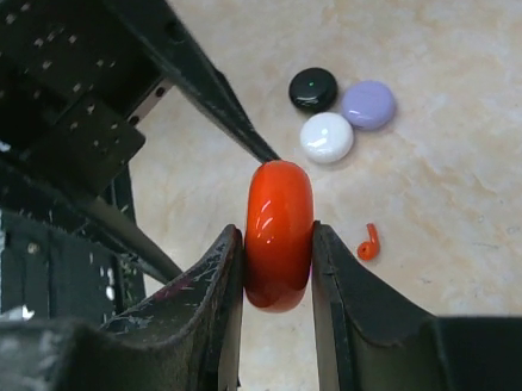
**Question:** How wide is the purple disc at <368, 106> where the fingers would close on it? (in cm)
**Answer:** Looks like 4.9cm.

